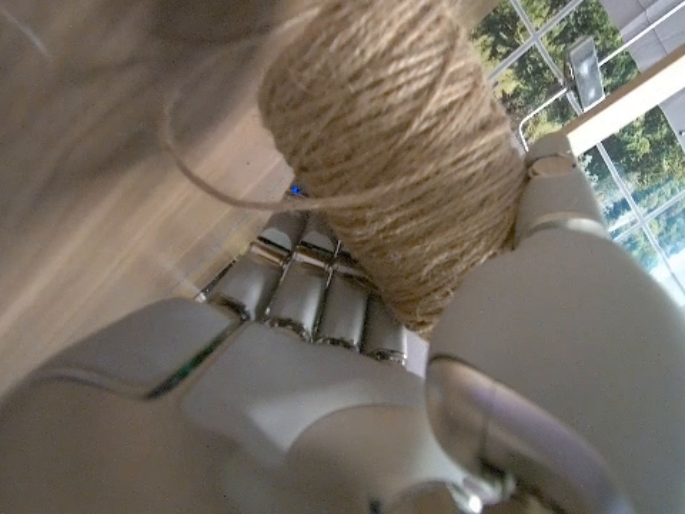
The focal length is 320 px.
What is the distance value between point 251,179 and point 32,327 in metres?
0.181

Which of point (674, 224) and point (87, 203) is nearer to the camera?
point (87, 203)

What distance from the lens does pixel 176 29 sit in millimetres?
111

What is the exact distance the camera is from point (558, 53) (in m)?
0.551

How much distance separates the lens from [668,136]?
54.2 centimetres

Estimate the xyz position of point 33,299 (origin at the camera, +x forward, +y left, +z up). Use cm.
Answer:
(19.5, 16.8, -2.2)

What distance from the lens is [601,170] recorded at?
1.886ft

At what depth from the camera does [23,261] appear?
157mm

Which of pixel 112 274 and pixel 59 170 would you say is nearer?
pixel 59 170

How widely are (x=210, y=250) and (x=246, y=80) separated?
318mm

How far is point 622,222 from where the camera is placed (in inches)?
23.09

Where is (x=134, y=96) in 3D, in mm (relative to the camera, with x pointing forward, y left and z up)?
(122, 71, 52)

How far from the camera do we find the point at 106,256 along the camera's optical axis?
0.714 ft

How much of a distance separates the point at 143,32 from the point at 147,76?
0.057 ft

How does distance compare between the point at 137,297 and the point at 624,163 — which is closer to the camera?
the point at 137,297

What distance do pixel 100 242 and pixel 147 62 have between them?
0.121 metres

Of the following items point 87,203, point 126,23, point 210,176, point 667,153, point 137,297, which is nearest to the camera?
point 126,23

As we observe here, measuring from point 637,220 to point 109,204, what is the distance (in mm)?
824

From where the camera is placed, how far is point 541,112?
572mm

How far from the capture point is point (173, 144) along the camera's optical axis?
16.7 cm

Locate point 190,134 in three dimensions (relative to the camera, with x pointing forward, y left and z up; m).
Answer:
(0.170, 0.074, 0.056)

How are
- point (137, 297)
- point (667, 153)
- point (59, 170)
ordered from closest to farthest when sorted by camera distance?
point (59, 170) < point (137, 297) < point (667, 153)

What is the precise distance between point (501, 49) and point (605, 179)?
31.0 cm
